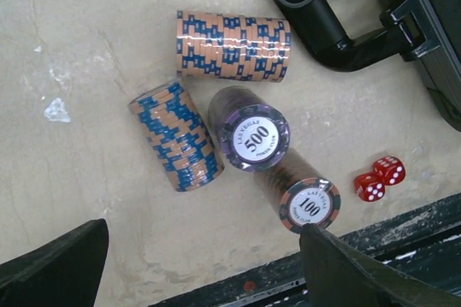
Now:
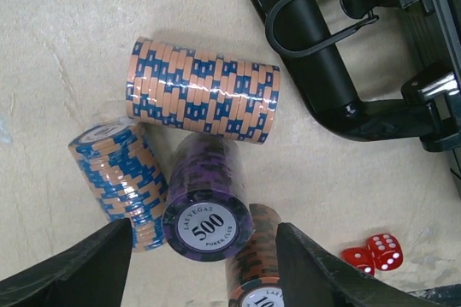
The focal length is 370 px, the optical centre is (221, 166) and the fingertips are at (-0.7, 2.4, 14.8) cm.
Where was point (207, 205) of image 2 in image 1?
[255, 119]
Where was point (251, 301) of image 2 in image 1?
[297, 204]
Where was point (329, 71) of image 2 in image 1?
[322, 17]
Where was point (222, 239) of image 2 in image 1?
[269, 147]
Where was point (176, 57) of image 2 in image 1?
[210, 17]
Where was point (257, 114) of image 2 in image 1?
[277, 52]
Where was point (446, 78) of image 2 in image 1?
out of view
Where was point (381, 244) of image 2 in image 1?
[385, 163]
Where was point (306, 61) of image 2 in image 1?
[305, 10]
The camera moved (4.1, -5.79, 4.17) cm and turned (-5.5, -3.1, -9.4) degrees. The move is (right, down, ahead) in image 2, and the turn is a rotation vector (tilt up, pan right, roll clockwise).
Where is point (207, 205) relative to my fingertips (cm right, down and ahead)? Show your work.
In image 1: (255, 119)
Lens distortion: small
With the camera's turn undone = (255, 119) rotated by (5.5, 3.1, 9.4) degrees = (286, 90)
Parallax in y = 90 - 205 = -115 px
Pixels from centre = 90 - 166 = -76 px
Depth = (focal length · move down - pixels from centre · move ahead) / parallax = (370 · (-5.79) - (-76) · 4.17) / (-115) = (-2142.3 - (-316.92)) / (-115) = -1825.38 / (-115) = 15.9 cm
Right of the camera = (x - centre x) · depth / focal length = (207 - 221) · 15.9 / 370 = -0.6 cm
Down from the camera = (y - centre y) · depth / focal length = (205 - 166) · 15.9 / 370 = 1.7 cm
Offset = (right, down, depth) - fingertips = (-0.6, 1.7, 15.9) - (-0.7, 2.4, 14.8) = (0.1, -0.7, 1.1) cm
If I closed now, would that point be between the fingertips? maybe
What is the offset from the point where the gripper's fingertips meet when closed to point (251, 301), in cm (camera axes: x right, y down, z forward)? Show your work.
In image 1: (297, 204)
Lens distortion: small
With the camera's turn undone = (297, 204) rotated by (5.5, 3.1, 9.4) degrees = (313, 182)
Parallax in y = 182 - 301 = -119 px
Pixels from centre = 182 - 166 = 16 px
Depth = (focal length · move down - pixels from centre · move ahead) / parallax = (370 · (-5.79) - 16 · 4.17) / (-119) = (-2142.3 - 66.72) / (-119) = -2209.02 / (-119) = 18.6 cm
Right of the camera = (x - centre x) · depth / focal length = (251 - 221) · 18.6 / 370 = 1.5 cm
Down from the camera = (y - centre y) · depth / focal length = (301 - 166) · 18.6 / 370 = 6.8 cm
Offset = (right, down, depth) - fingertips = (1.5, 6.8, 18.6) - (-0.7, 2.4, 14.8) = (2.2, 4.4, 3.8) cm
If I closed now, would that point be between the fingertips? no
